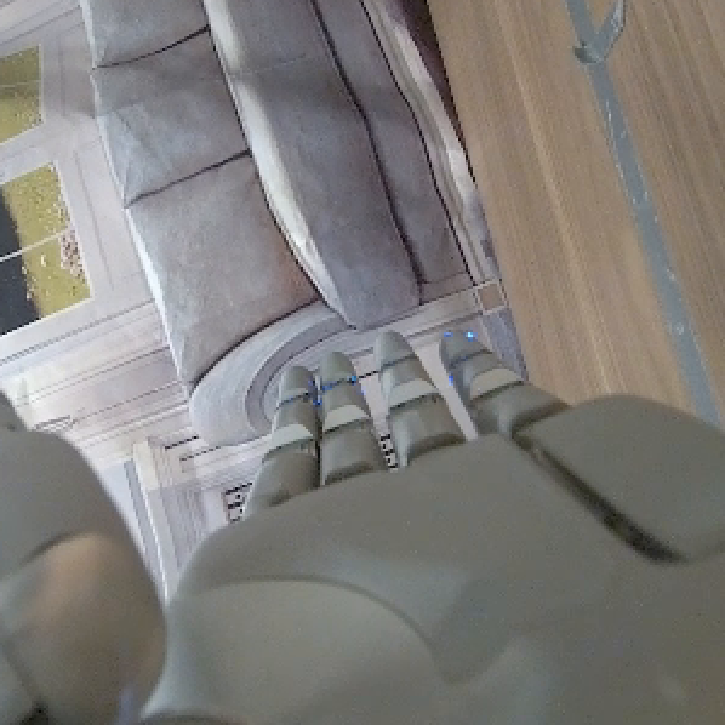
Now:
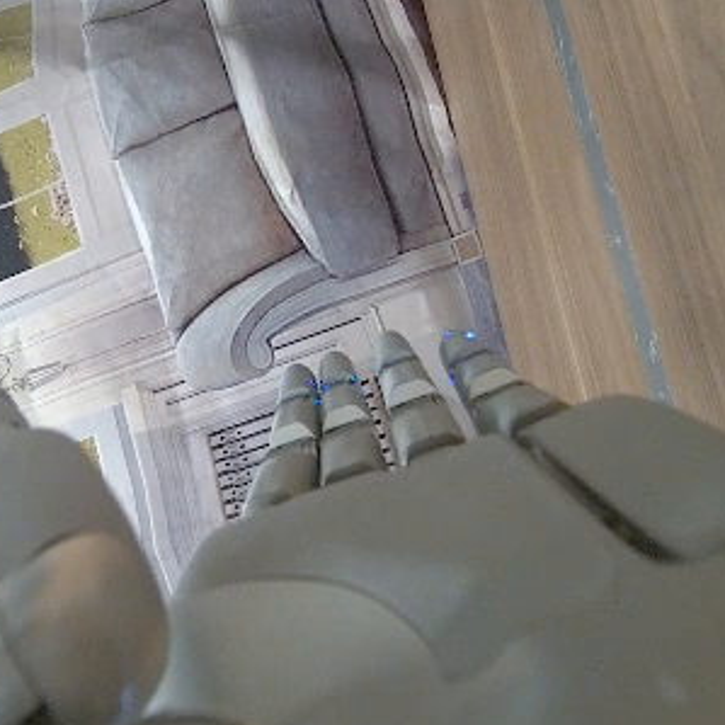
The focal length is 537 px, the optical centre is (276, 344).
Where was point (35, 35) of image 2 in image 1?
[43, 80]
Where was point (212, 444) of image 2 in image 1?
[227, 503]
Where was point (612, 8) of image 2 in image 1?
[675, 90]
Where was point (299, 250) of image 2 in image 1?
[316, 301]
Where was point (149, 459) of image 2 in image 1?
[161, 517]
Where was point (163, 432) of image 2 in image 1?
[176, 490]
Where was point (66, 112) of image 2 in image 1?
[75, 160]
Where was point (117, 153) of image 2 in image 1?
[128, 202]
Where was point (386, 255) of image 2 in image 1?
[406, 306]
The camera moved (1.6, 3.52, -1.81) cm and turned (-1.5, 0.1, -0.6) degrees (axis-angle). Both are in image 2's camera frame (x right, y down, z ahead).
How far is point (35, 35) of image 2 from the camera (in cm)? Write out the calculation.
Match in image 1: (43, 80)
Lens distortion: small, but non-square pixels can throw off triangulation
Depth ≈ 64.2 cm
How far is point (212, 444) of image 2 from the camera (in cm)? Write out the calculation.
Match in image 1: (227, 503)
Lens distortion: small, but non-square pixels can throw off triangulation
Depth ≈ 55.4 cm
